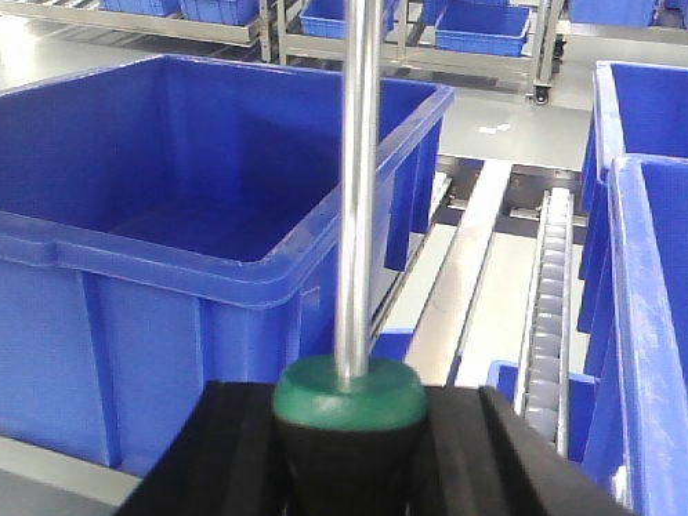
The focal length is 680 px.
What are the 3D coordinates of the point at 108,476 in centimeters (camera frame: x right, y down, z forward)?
(-13.7, 12.8, 40.4)

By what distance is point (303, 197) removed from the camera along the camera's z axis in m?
0.80

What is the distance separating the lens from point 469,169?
997 mm

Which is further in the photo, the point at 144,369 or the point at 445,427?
the point at 144,369

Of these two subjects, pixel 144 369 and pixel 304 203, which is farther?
pixel 304 203

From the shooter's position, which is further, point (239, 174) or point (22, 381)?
point (239, 174)

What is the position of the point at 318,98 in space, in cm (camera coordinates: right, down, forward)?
(-2.8, -17.5, 74.9)

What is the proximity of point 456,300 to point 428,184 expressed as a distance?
0.578 ft

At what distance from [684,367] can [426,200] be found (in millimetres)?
327

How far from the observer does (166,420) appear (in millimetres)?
384

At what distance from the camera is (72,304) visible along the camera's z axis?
0.37m

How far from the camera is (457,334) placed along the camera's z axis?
565mm

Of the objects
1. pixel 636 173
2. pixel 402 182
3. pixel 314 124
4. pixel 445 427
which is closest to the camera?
pixel 445 427

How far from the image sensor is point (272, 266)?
327mm

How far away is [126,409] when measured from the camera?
39.1 centimetres

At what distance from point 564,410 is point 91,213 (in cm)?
49.2

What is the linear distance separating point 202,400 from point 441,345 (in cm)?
45.5

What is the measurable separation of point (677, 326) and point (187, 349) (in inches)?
14.06

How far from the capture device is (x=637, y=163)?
46.7 centimetres

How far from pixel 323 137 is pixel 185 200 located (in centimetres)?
19.7

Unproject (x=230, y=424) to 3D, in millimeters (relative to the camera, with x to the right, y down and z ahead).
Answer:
(-17, 25, 103)

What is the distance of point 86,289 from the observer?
351 mm

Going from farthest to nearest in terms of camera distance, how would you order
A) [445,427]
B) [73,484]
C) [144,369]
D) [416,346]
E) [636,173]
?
[416,346] → [636,173] → [73,484] → [144,369] → [445,427]
